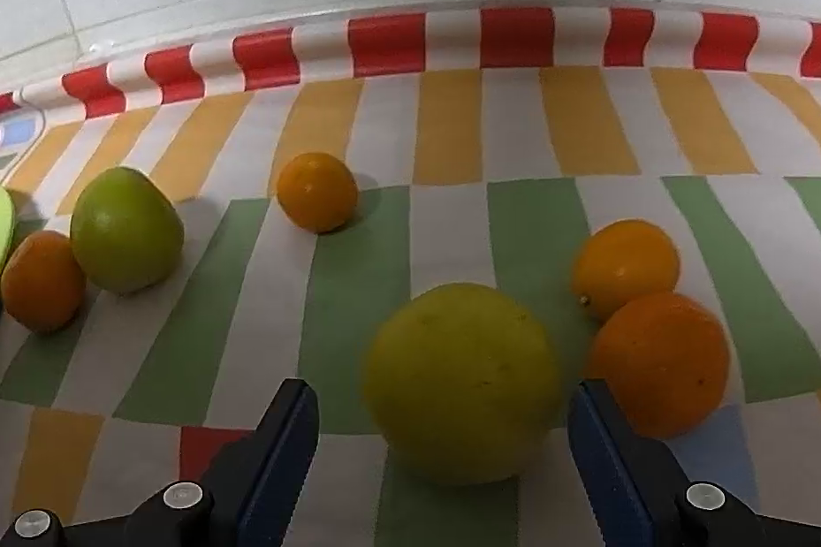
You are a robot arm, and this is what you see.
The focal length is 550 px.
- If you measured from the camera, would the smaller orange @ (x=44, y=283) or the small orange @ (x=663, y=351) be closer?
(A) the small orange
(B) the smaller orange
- A
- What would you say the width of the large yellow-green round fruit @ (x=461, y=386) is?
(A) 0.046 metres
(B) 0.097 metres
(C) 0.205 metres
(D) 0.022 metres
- A
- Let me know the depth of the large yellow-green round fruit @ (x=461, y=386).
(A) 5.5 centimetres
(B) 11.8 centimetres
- B
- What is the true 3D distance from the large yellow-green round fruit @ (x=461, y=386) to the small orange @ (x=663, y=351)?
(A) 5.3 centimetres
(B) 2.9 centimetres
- A
